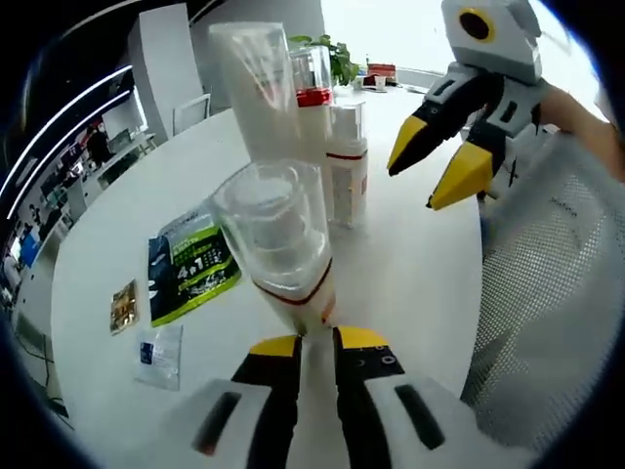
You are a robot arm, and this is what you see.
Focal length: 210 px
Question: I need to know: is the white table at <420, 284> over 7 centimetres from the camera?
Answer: yes

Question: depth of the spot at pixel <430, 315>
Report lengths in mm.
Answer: Close to 133 millimetres.

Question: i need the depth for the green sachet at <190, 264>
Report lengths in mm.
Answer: Somewhere near 192 millimetres.

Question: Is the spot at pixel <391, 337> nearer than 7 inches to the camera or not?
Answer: yes

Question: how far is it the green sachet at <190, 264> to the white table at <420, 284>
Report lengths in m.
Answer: About 0.226 metres apart.

